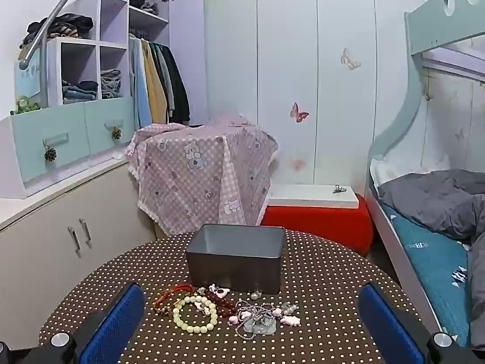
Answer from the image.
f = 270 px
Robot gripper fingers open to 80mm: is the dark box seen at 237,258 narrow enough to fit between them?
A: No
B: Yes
A
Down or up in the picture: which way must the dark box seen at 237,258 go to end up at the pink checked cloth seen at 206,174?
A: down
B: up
B
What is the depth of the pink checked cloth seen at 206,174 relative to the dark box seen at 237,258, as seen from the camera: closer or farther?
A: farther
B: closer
A
